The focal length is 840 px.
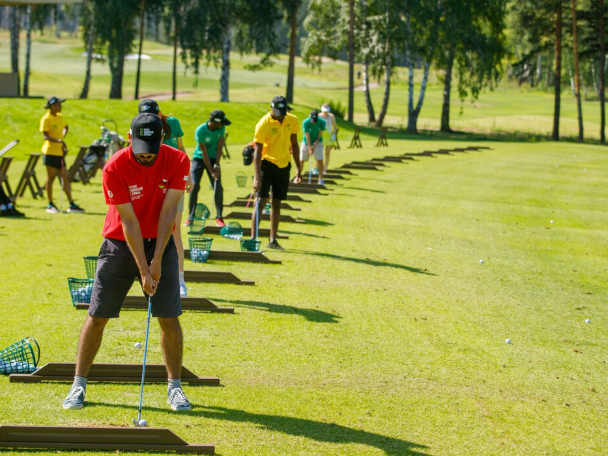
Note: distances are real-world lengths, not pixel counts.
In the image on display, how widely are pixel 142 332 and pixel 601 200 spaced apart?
20.6 metres

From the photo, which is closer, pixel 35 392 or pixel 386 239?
pixel 35 392

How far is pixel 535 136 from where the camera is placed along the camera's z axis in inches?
2380

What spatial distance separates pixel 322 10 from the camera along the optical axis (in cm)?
6461

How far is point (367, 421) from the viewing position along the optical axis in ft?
23.2

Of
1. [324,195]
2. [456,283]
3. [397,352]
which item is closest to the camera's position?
[397,352]

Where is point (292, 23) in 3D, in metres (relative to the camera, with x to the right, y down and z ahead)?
(-0.78, -14.51, 59.70)

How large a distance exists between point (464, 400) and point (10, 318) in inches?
204

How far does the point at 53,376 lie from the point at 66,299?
10.6ft

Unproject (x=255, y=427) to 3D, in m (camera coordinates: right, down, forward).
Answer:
(-0.39, 1.60, 6.75)

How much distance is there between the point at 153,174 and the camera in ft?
21.8

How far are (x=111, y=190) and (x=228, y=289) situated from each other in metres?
5.13

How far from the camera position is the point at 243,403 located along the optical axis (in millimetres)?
7272

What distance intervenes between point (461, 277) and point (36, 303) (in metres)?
6.79

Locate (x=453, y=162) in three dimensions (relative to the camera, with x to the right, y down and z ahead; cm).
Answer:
(650, -285, 3665)

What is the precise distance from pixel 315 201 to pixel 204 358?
537 inches

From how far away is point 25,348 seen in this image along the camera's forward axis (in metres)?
7.68

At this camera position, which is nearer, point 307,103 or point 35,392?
point 35,392

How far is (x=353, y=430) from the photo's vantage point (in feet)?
22.4

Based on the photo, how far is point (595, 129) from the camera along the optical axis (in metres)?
69.5

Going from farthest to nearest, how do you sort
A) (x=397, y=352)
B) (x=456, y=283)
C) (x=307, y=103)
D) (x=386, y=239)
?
(x=307, y=103) → (x=386, y=239) → (x=456, y=283) → (x=397, y=352)

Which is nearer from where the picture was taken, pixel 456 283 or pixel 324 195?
pixel 456 283

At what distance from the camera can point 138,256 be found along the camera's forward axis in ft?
21.6
